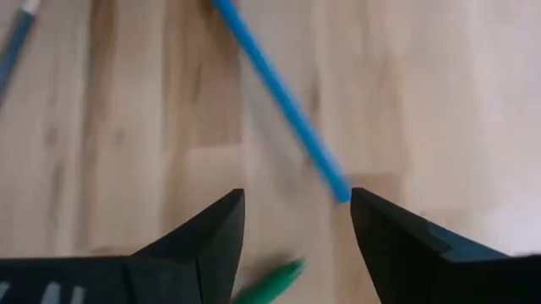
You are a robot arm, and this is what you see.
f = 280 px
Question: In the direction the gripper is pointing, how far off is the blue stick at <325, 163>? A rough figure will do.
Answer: About 4 centimetres.

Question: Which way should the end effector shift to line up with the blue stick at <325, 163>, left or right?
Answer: Right.

